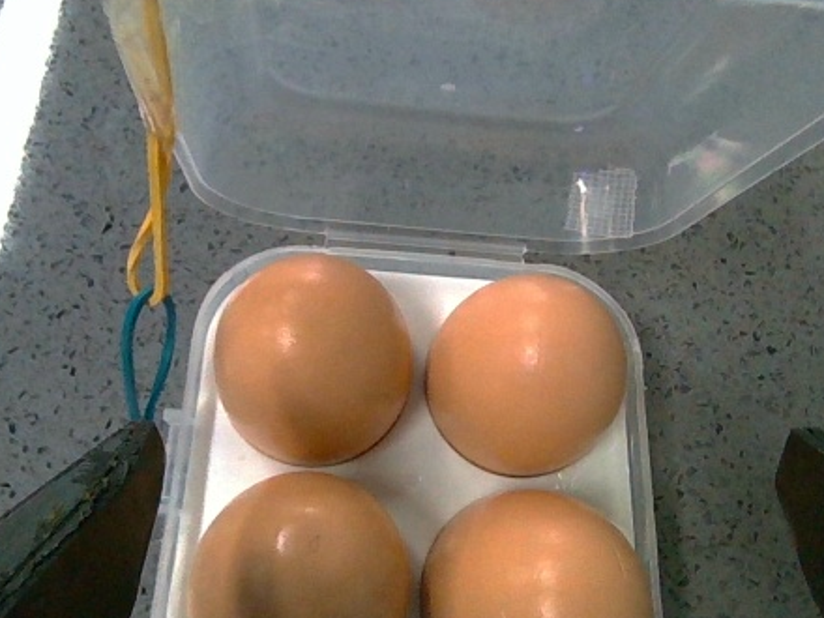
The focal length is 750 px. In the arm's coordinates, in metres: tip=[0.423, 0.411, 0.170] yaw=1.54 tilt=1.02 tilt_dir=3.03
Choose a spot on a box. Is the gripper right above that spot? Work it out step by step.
Box: at (635, 441)
Spot straight below the gripper: (400, 516)
Offset right in the picture ≈ 0.052 m
Offset up in the picture ≈ 0.019 m
Picture right, in the arm's axes = (cos(yaw), sin(yaw)) = (cos(1.54), sin(1.54)) = (0.031, 1.000)
Picture up, in the arm's axes = (-sin(yaw), cos(yaw)) = (-1.000, 0.031)
Move = offset right × picture right + offset up × picture up = 0.052 × (0.031, 1.000) + 0.019 × (-1.000, 0.031) = (-0.017, 0.053) m
New position = tip + move = (0.423, 0.411) + (-0.017, 0.053) = (0.406, 0.464) m
Distance to move = √((-0.017)² + 0.053²) = 0.056 m
Lined up (within 0.02 m)? 0.056 ≥ 0.02, so no
